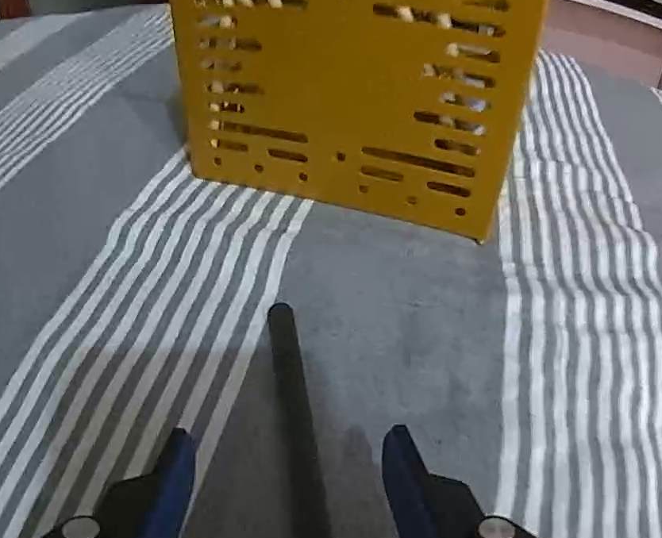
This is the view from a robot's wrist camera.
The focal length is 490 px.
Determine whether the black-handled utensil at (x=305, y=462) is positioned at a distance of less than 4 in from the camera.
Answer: No.
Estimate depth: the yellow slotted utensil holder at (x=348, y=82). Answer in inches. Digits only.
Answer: 7.4
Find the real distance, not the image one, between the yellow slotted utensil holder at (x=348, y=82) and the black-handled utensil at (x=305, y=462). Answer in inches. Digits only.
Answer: 5.6
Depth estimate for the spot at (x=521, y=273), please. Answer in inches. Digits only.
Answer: 8.0
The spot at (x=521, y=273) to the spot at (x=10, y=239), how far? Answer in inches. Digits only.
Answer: 9.5
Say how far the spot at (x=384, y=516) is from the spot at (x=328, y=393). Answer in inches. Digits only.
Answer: 1.8
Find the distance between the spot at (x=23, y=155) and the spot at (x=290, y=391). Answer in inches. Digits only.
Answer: 9.2
